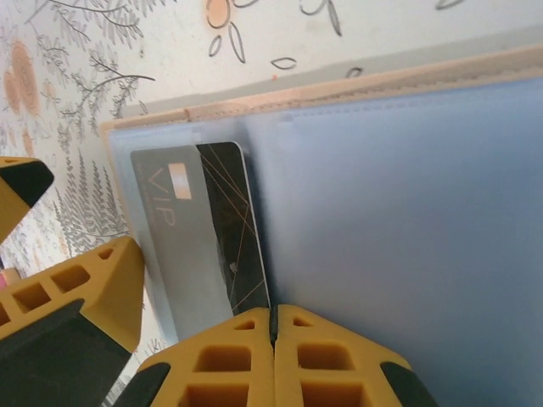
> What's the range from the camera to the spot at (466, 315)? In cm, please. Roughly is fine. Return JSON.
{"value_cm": 7}
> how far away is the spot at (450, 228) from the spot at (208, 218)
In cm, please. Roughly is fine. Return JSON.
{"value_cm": 7}
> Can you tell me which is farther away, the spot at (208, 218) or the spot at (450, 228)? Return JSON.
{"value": "spot at (208, 218)"}
